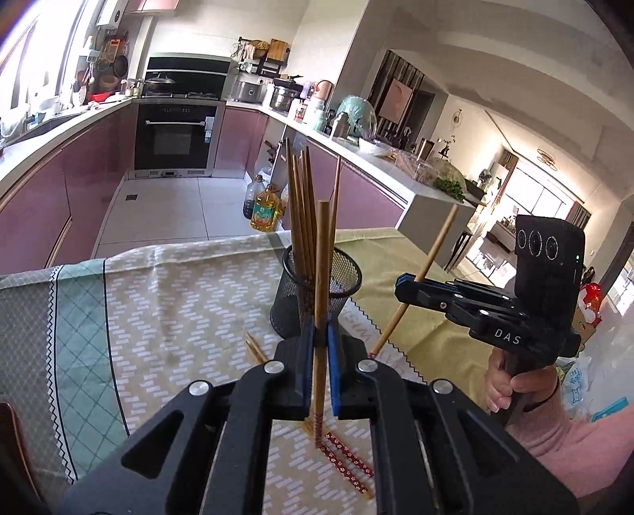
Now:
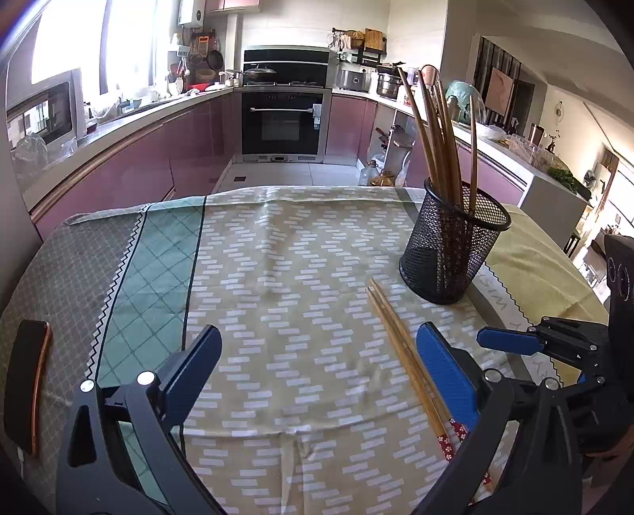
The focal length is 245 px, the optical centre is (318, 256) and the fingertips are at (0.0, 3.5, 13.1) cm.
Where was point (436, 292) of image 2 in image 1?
[301, 338]
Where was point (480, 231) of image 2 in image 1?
[329, 300]
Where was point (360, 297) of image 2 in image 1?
[240, 350]
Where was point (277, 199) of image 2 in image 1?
[163, 261]
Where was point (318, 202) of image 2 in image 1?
[198, 261]
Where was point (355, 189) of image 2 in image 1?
[230, 242]
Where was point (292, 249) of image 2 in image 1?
[181, 312]
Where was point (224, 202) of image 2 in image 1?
[119, 268]
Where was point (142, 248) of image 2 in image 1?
[61, 320]
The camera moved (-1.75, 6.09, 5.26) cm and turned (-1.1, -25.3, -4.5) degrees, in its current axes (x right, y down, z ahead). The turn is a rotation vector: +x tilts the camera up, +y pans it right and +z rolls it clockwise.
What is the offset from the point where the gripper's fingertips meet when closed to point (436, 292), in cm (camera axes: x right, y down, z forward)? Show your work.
In image 1: (301, 338)
Lens distortion: small
With the camera's turn undone = (301, 338) rotated by (1.1, 25.3, 4.5) degrees = (406, 341)
Shift in y = 341 - 292 = 49 px
Pixels from centre = 341 - 256 = 85 px
Depth = (focal length * move down - pixels from centre * move ahead) / shift = (245 * 6.09 - 85 * 5.26) / 49 = (1492.05 - 447.1) / 49 = 1044.95 / 49 = 21.3 cm
Right of the camera: about 11.4 cm
Down from the camera: about 3.4 cm
From the fingertips = (right, down, depth) - fingertips = (11.4, 3.4, 21.3) - (0.0, 3.5, 13.1) = (11.4, -0.1, 8.2) cm
Would the fingertips close on that exact spot? no
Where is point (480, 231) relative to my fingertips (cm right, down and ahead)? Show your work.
In image 1: (329, 300)
Lens distortion: large, but it mostly cancels out here
With the camera's turn undone = (329, 300) rotated by (1.1, 25.3, 4.5) degrees = (443, 306)
Shift in y = 306 - 231 = 75 px
Pixels from centre = 306 - 256 = 50 px
Depth = (focal length * move down - pixels from centre * move ahead) / shift = (245 * 6.09 - 50 * 5.26) / 75 = (1492.05 - 263) / 75 = 1229.05 / 75 = 16.4 cm
Right of the camera: about 13.0 cm
Down from the camera: about -2.0 cm
From the fingertips = (right, down, depth) - fingertips = (13.0, -2.0, 16.4) - (0.0, 3.5, 13.1) = (13.0, -5.5, 3.3) cm
Would the fingertips close on that exact spot? no
